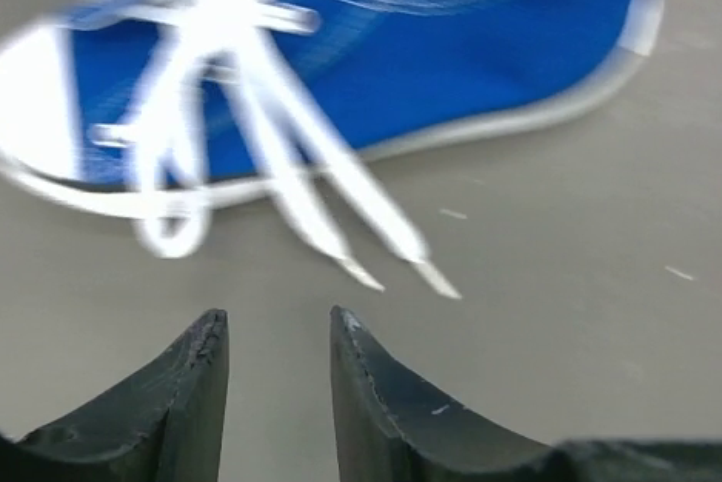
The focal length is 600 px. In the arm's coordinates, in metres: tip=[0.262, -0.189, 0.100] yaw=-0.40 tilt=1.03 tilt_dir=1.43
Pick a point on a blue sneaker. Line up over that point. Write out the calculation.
Blue sneaker: pixel (393, 16)
Spot straight below the gripper: (368, 319)
Gap right in the image: about 0.022 m
Gap up in the image: about 0.096 m
Image right, in the arm's axes = (cos(yaw), sin(yaw)) = (cos(-0.40), sin(-0.40)) = (0.921, -0.389)
Image up, in the arm's axes = (-sin(yaw), cos(yaw)) = (0.389, 0.921)
Move = gap right * image right + gap up * image up = 0.022 * (0.921, -0.389) + 0.096 * (0.389, 0.921) = (0.058, 0.080) m
New position = tip + move = (0.262, -0.189) + (0.058, 0.080) = (0.320, -0.109) m
Length of the move = sqrt(0.058^2 + 0.080^2) = 0.099 m
Lined up already (within 0.02 m)? 0.099 >= 0.02, so no
